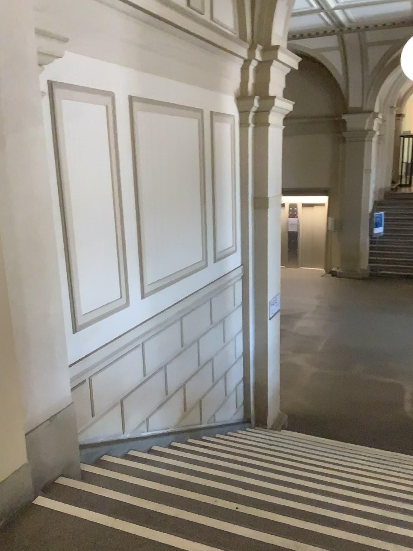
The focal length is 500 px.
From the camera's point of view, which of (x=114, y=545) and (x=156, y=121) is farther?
(x=156, y=121)

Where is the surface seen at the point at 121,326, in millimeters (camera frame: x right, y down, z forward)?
(-613, 364, 3584)

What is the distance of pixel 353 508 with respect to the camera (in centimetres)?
282

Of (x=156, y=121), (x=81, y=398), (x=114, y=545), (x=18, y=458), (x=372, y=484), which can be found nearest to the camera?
(x=114, y=545)

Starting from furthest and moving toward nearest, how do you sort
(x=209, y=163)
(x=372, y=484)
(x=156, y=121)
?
1. (x=209, y=163)
2. (x=156, y=121)
3. (x=372, y=484)

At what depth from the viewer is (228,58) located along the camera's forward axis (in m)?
4.97

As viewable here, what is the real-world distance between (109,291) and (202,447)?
1568 mm

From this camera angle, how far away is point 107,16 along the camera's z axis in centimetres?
317

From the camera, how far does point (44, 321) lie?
245 centimetres

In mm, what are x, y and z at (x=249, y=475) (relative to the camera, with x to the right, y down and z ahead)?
(284, 1330, 3305)

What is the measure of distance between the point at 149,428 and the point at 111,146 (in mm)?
2234

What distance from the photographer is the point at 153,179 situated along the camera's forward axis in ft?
12.8

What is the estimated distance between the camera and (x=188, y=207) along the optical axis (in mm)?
4491

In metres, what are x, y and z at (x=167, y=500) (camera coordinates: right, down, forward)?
(-0.19, 1.12, 2.47)

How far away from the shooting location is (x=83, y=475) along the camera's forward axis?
9.11 feet

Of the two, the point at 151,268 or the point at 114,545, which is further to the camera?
the point at 151,268

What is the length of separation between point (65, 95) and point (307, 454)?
345 centimetres

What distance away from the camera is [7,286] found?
2.08 metres

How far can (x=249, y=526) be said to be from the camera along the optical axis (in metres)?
2.22

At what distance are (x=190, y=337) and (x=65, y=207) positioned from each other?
2.15 meters

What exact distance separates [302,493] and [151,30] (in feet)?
10.9

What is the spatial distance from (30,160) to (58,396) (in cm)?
119

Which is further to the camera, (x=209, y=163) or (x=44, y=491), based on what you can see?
(x=209, y=163)
